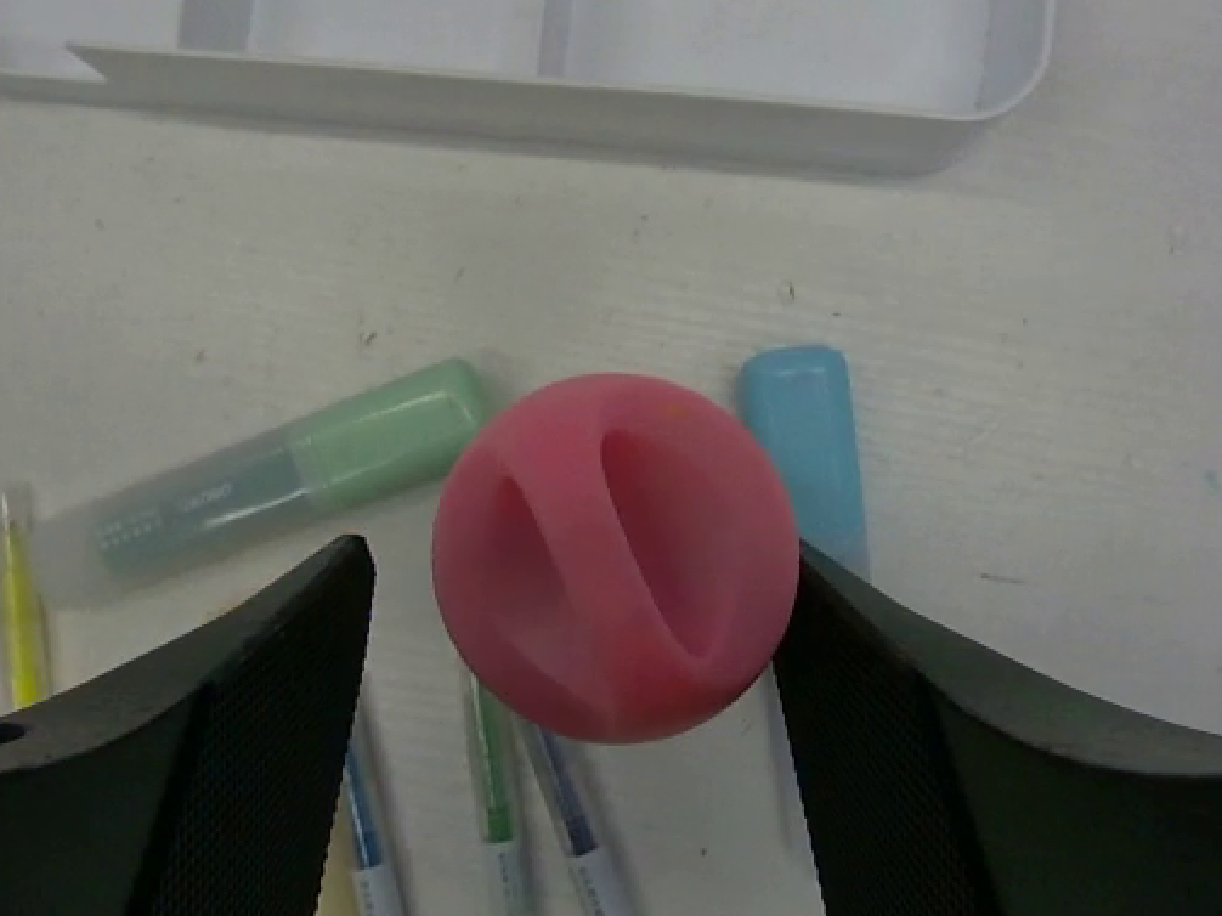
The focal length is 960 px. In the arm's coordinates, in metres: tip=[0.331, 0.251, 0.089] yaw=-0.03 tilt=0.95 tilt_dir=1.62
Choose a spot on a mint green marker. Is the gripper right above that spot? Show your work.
Mint green marker: at (302, 472)
Where the gripper would land: (566, 540)
Gap right in the image: about -0.068 m
Gap up in the image: about 0.012 m
Image right, in the arm's axes = (cos(yaw), sin(yaw)) = (cos(-0.03), sin(-0.03)) = (1.000, -0.030)
Image up, in the arm's axes = (-sin(yaw), cos(yaw)) = (0.030, 1.000)
Move = gap right * image right + gap up * image up = -0.068 * (1.000, -0.030) + 0.012 * (0.030, 1.000) = (-0.068, 0.014) m
New position = tip + move = (0.331, 0.251) + (-0.068, 0.014) = (0.263, 0.265) m
Length of the move = sqrt((-0.068)^2 + 0.014^2) = 0.069 m
Lined up (within 0.02 m)? 0.069 >= 0.02, so no
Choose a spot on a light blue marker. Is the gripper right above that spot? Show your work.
Light blue marker: at (800, 436)
Where the gripper would land: (566, 540)
Gap right in the image: about 0.043 m
Gap up in the image: about 0.019 m
Image right, in the arm's axes = (cos(yaw), sin(yaw)) = (cos(-0.03), sin(-0.03)) = (1.000, -0.030)
Image up, in the arm's axes = (-sin(yaw), cos(yaw)) = (0.030, 1.000)
Move = gap right * image right + gap up * image up = 0.043 * (1.000, -0.030) + 0.019 * (0.030, 1.000) = (0.044, 0.018) m
New position = tip + move = (0.331, 0.251) + (0.044, 0.018) = (0.375, 0.269) m
Length of the move = sqrt(0.044^2 + 0.018^2) = 0.048 m
Lined up (within 0.02 m)? 0.048 >= 0.02, so no
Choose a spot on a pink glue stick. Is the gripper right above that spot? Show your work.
Pink glue stick: at (618, 557)
Where the gripper would land: (566, 540)
Gap right in the image: about 0.012 m
Gap up in the image: about 0.000 m
Image right, in the arm's axes = (cos(yaw), sin(yaw)) = (cos(-0.03), sin(-0.03)) = (1.000, -0.030)
Image up, in the arm's axes = (-sin(yaw), cos(yaw)) = (0.030, 1.000)
Move = gap right * image right + gap up * image up = 0.012 * (1.000, -0.030) + 0.000 * (0.030, 1.000) = (0.012, 0.000) m
New position = tip + move = (0.331, 0.251) + (0.012, 0.000) = (0.343, 0.251) m
Length of the move = sqrt(0.012^2 + 0.000^2) = 0.012 m
Lined up (within 0.02 m)? 0.012 < 0.02, so yes
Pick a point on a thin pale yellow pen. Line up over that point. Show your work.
Thin pale yellow pen: at (15, 606)
Where the gripper would land: (566, 540)
Gap right in the image: about -0.149 m
Gap up in the image: about -0.021 m
Image right, in the arm's axes = (cos(yaw), sin(yaw)) = (cos(-0.03), sin(-0.03)) = (1.000, -0.030)
Image up, in the arm's axes = (-sin(yaw), cos(yaw)) = (0.030, 1.000)
Move = gap right * image right + gap up * image up = -0.149 * (1.000, -0.030) + (-0.021) * (0.030, 1.000) = (-0.150, -0.017) m
New position = tip + move = (0.331, 0.251) + (-0.150, -0.017) = (0.181, 0.234) m
Length of the move = sqrt((-0.150)^2 + (-0.017)^2) = 0.151 m
Lined up before moving (within 0.02 m)? 0.151 >= 0.02, so no
